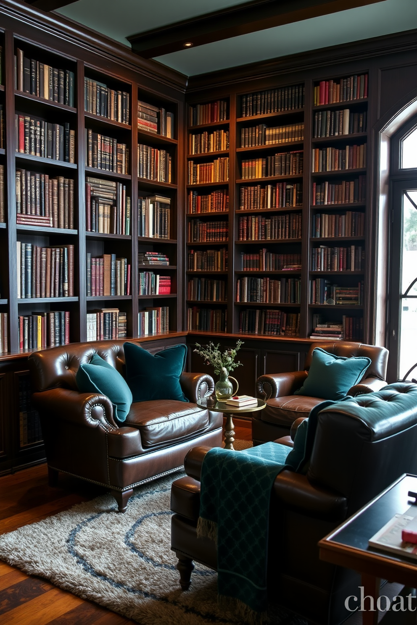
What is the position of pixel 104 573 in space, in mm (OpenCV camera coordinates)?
(-488, 1229, 2584)

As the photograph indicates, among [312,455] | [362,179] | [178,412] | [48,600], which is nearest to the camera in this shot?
[312,455]

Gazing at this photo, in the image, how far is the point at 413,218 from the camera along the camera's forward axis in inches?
187

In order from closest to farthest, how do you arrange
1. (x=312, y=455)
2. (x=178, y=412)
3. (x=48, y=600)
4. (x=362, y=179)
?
(x=312, y=455) < (x=48, y=600) < (x=178, y=412) < (x=362, y=179)

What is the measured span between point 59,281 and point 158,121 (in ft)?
6.93

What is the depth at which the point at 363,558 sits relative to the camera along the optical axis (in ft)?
4.76

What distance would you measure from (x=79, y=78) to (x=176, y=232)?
1.78 m

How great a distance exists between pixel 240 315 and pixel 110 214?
1.67 m

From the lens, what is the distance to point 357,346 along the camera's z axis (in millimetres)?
4414

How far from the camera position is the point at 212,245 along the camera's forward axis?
18.9 ft

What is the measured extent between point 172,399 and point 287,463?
1940 mm

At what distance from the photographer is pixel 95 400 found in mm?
3334

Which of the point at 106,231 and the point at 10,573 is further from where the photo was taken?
the point at 106,231

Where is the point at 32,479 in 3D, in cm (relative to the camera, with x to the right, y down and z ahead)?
(-124, 117, 385)

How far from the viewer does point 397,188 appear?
4.80m

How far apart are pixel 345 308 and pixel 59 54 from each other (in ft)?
10.5

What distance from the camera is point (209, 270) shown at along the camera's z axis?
5.67 meters

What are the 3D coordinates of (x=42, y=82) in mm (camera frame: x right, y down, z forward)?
(-1270, -1754, 4188)

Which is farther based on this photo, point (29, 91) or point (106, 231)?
point (106, 231)

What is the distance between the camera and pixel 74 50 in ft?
14.4

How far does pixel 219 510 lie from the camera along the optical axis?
2.20 meters

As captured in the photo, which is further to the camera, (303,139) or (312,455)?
(303,139)

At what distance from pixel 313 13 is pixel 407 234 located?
78.1 inches
